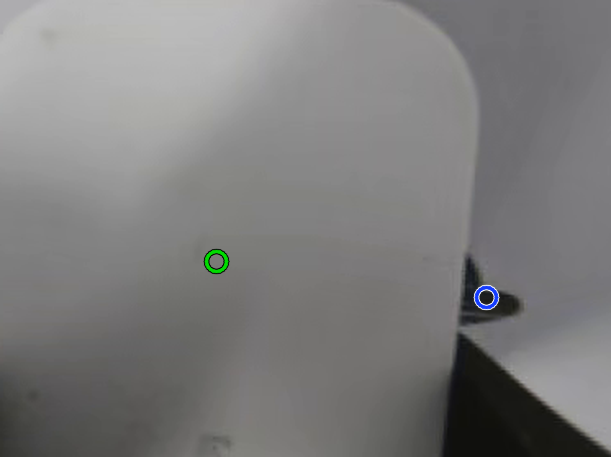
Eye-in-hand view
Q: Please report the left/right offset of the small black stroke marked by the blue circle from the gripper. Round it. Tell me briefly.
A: Roughly 0.05 m right for the small black stroke marked by the blue circle.
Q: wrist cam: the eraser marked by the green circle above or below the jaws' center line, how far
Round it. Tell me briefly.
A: The eraser marked by the green circle is 0.03 m up.
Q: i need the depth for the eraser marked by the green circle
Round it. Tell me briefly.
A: Roughly 0.10 m from the viewpoint.
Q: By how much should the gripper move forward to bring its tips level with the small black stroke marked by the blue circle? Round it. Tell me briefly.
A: Roughly 0.03 m.
